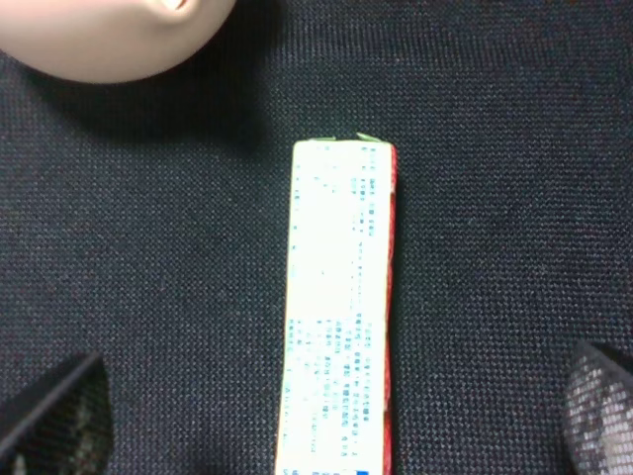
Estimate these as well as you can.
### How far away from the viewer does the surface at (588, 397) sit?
108 mm

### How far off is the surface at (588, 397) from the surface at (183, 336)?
110 mm

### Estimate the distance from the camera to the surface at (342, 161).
168 mm

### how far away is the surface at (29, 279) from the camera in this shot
181 mm

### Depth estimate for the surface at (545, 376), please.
167 mm

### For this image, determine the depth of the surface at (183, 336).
175 mm

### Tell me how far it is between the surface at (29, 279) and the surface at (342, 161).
101 mm

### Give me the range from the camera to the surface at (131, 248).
182 mm

